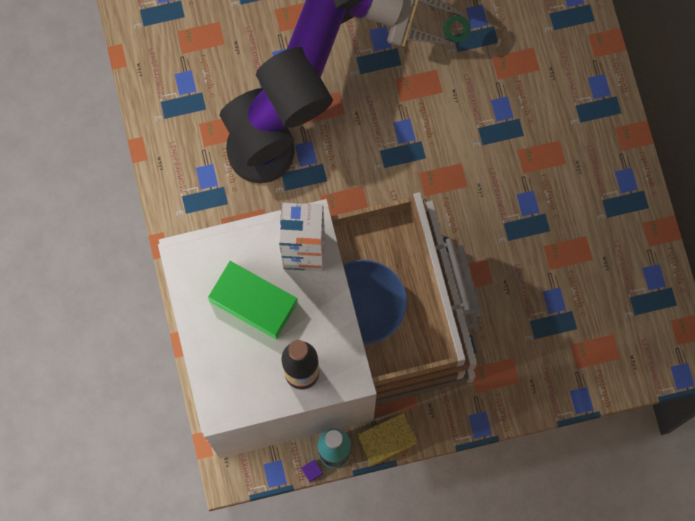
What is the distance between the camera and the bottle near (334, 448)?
~2.97 m

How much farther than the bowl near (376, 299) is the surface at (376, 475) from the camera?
~0.88 m

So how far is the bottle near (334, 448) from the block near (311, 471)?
~0.19 m

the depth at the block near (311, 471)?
~3.15 m

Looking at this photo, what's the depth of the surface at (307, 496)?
~3.85 m

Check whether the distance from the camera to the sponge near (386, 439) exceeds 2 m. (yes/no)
Yes

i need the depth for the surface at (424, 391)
~3.17 m

